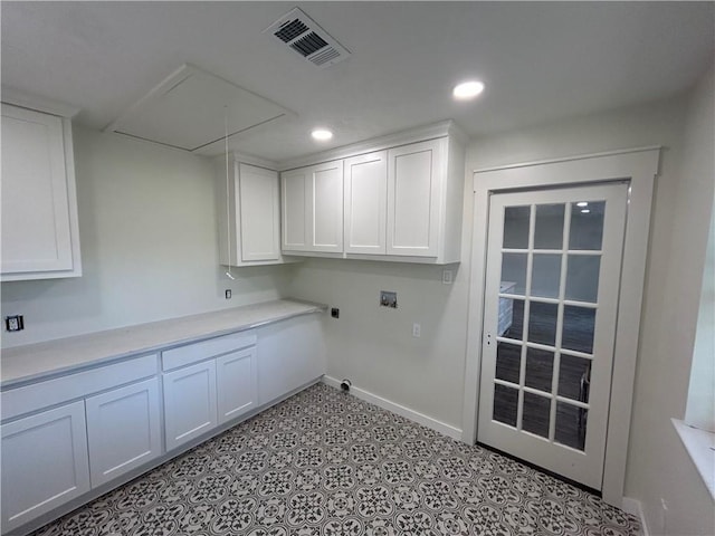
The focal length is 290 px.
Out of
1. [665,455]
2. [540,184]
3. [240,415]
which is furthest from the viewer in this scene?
[240,415]

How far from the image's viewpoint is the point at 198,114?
6.49 ft

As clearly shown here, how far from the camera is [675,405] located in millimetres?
1464

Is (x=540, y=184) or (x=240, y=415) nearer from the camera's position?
(x=540, y=184)

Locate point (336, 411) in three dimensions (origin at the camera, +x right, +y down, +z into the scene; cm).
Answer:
(-21, 144, 296)

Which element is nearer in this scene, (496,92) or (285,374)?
(496,92)

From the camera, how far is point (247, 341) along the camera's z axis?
2.70 m

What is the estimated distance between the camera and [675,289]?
1.58 metres

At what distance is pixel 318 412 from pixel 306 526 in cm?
118

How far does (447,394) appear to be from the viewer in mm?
2613

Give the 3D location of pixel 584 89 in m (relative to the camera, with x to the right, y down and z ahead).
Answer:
(1.23, -0.97, 1.59)

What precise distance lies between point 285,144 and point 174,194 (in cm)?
115

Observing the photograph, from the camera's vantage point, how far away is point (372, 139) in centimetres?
246

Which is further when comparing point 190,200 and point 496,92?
point 190,200

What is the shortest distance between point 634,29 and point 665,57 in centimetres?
34

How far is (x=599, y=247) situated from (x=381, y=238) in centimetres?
150

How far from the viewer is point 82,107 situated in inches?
74.1

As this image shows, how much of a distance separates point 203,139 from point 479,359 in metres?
2.93

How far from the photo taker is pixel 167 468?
2.21 m

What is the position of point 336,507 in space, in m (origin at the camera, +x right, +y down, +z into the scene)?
(-0.13, 1.54, 1.89)

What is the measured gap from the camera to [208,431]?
2469 mm

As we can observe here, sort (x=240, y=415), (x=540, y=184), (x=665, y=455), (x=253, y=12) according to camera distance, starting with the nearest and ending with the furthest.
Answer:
(x=253, y=12)
(x=665, y=455)
(x=540, y=184)
(x=240, y=415)

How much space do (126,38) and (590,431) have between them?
3.39 meters
